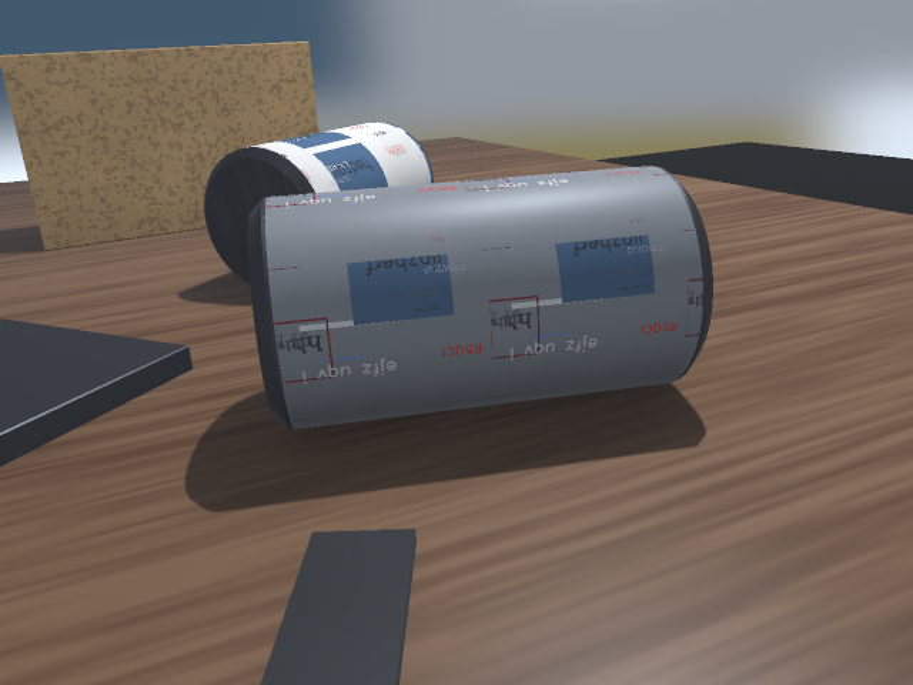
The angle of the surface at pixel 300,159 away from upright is 55°.
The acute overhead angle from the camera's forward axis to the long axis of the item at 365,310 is 81°.
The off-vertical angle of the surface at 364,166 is 33°.
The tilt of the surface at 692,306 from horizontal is 89°.
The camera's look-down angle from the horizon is 20°.
